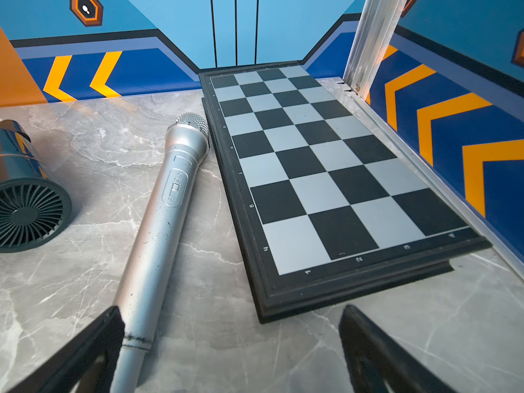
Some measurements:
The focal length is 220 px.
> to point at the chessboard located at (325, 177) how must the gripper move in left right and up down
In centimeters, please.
Right by 8.0 centimeters / up by 1.4 centimeters
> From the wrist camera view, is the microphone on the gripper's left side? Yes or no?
Yes
